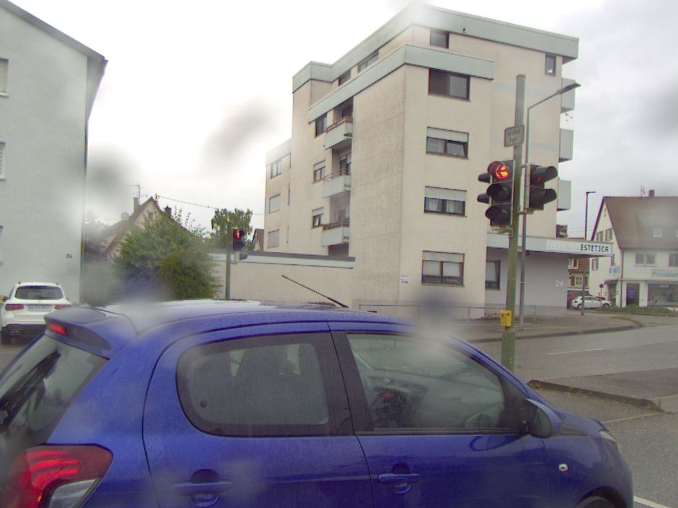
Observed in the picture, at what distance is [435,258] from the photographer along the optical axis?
3114 centimetres

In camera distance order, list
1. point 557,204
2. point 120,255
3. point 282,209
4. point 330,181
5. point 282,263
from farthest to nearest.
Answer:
1. point 282,209
2. point 557,204
3. point 330,181
4. point 282,263
5. point 120,255

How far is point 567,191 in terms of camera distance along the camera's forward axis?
37615 mm

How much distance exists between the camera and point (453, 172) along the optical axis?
3179 cm

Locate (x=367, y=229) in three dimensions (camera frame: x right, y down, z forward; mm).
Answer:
(1373, -1212, 32522)

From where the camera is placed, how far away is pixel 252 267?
64.5 feet

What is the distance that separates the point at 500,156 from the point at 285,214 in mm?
34422

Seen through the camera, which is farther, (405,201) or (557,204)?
(557,204)

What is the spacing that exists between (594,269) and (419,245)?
2199 inches

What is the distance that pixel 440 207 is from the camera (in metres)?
31.3

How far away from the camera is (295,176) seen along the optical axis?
41271 millimetres

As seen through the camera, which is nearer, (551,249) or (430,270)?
(430,270)

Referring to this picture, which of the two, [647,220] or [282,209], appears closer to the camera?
[282,209]

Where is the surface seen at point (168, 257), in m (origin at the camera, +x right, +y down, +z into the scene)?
(-4.71, 0.07, 16.45)

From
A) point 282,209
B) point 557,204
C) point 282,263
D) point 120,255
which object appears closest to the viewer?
point 120,255

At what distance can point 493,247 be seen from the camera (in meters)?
34.8

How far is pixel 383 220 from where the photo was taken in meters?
31.2

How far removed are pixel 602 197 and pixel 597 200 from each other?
134cm

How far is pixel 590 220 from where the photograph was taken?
81.4 meters

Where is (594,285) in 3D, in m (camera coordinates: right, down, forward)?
(30.44, 3.80, 79.84)

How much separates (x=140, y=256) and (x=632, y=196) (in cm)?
7282

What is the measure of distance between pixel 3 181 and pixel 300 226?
2280 cm

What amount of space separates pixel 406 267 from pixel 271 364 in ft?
90.0
